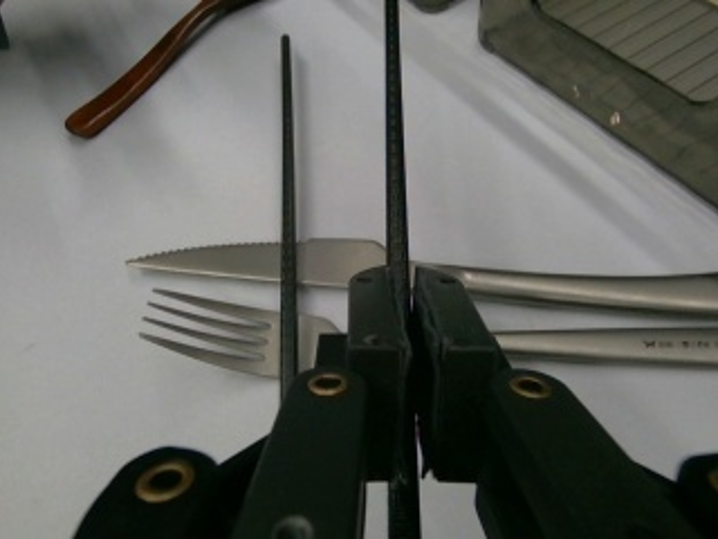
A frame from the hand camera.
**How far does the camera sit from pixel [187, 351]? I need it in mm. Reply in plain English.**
In this image, the depth of pixel [187, 351] is roughly 172 mm.

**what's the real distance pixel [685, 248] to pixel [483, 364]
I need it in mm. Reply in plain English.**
The distance of pixel [685, 248] from pixel [483, 364] is about 137 mm.

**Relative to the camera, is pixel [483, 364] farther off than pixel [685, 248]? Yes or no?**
no

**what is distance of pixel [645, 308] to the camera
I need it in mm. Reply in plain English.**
Pixel [645, 308] lies at roughly 156 mm from the camera.

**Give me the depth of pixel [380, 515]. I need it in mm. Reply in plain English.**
Pixel [380, 515] lies at roughly 128 mm from the camera.

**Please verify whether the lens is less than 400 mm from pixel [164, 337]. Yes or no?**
yes

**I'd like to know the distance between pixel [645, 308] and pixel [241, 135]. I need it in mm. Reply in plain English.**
In the real scene, pixel [645, 308] and pixel [241, 135] are separated by 179 mm, point to point.

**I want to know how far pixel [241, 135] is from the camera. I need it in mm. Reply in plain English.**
The picture puts pixel [241, 135] at a depth of 227 mm.

